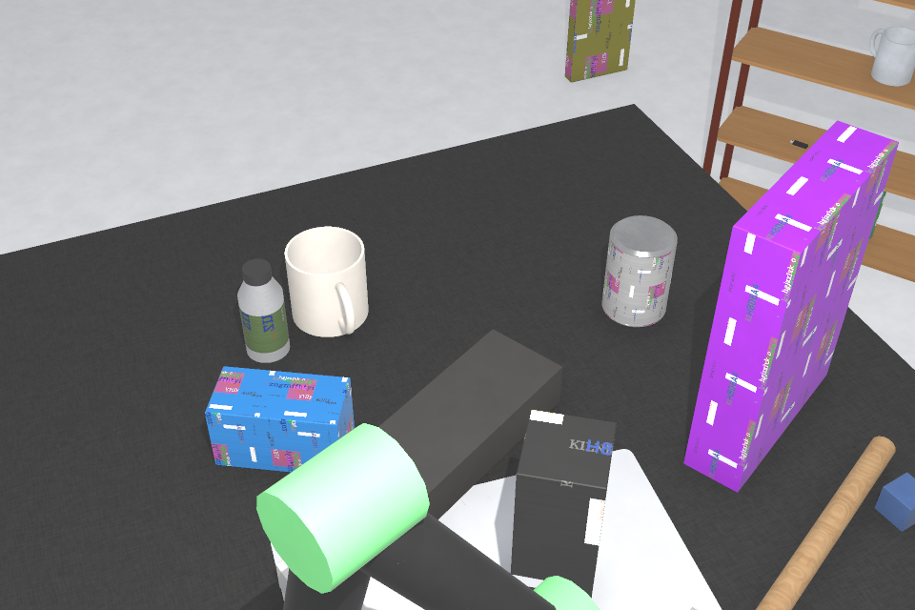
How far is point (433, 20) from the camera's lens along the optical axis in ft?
10.811

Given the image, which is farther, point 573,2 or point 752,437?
point 573,2

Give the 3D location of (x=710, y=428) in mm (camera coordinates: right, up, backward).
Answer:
(243, -119, -1071)

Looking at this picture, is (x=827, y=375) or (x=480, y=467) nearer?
(x=480, y=467)

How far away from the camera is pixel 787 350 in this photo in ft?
3.310

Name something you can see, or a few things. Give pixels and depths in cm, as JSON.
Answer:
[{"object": "box", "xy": [473, 415], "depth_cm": 109.9}, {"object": "block", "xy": [898, 501], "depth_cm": 105.0}]

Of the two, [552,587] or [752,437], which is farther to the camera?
[752,437]

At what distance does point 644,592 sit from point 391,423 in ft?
0.941

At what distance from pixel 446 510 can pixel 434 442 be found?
0.219 feet

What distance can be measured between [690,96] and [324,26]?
1084 mm

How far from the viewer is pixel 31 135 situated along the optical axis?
2.822 meters

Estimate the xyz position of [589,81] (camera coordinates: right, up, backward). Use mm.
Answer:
(359, 608, -3032)

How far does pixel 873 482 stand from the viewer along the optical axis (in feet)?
3.556

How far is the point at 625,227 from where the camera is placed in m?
1.238

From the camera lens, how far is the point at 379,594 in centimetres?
100.7

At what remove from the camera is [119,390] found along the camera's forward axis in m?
1.200

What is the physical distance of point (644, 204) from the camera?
57.32 inches

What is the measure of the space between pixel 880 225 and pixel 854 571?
167.6 centimetres
